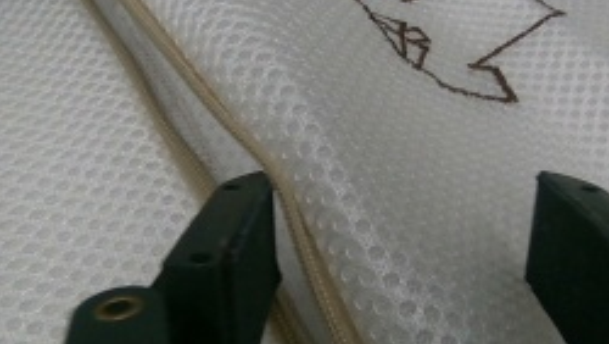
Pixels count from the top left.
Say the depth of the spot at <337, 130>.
10.1 cm
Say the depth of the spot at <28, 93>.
13.2 cm
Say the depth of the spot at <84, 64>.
13.5 cm
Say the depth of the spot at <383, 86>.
13.1 cm
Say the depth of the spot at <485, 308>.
8.6 cm
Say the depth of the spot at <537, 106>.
14.1 cm
